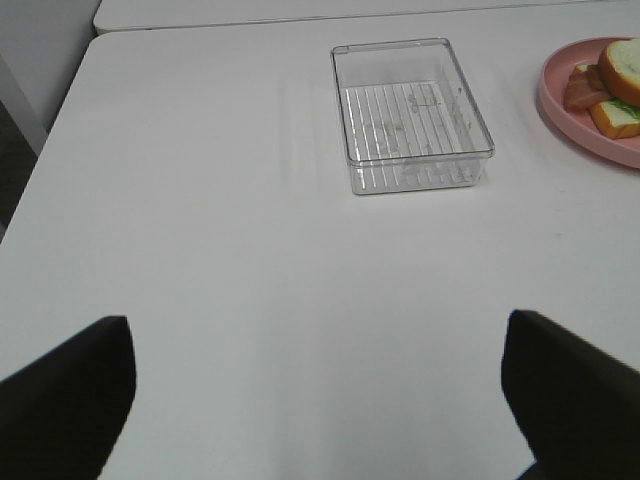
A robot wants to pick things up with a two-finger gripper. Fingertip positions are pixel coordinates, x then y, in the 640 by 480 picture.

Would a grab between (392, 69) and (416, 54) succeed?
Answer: No

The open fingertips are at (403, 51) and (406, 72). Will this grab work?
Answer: Yes

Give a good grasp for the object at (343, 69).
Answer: [[440, 108], [479, 104]]

